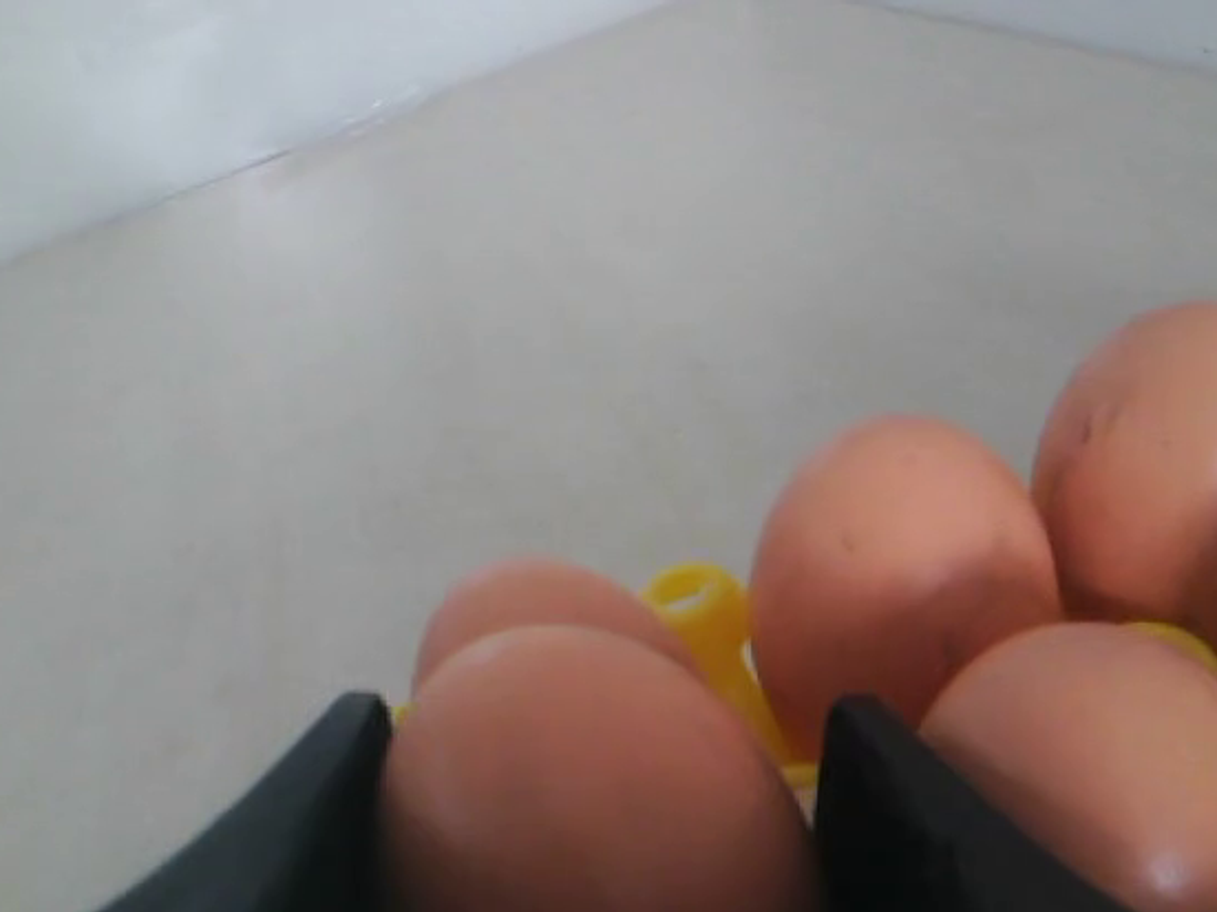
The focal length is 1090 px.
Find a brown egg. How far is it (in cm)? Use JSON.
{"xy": [604, 884], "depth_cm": 8.7}
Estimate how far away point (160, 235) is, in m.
0.620
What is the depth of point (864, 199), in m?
0.396
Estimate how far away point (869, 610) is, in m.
0.151
